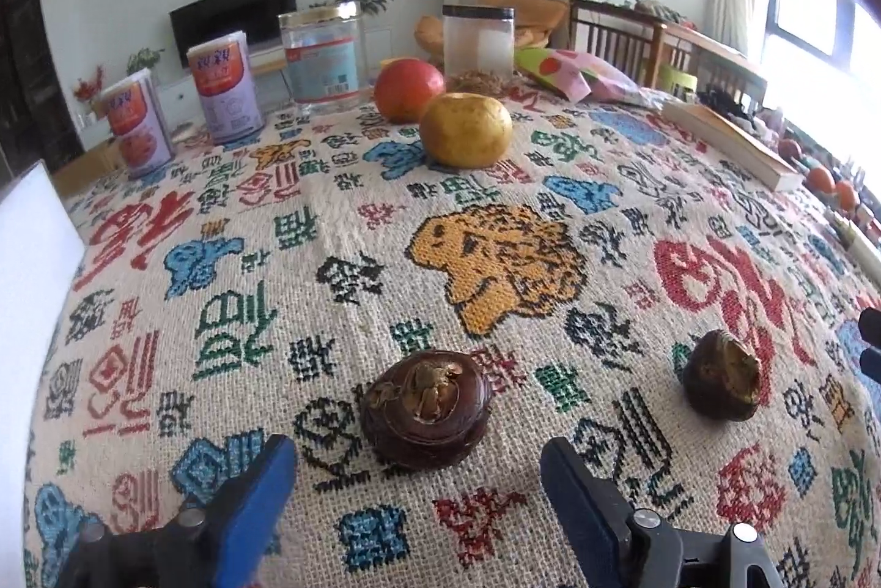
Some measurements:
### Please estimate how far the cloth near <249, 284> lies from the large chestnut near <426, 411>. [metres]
About 0.128m

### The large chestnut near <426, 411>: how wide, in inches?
About 1.6in

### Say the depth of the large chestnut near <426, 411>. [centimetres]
About 11.6cm

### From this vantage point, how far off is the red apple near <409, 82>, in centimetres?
About 27.5cm

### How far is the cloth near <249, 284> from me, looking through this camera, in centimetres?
About 18.7cm

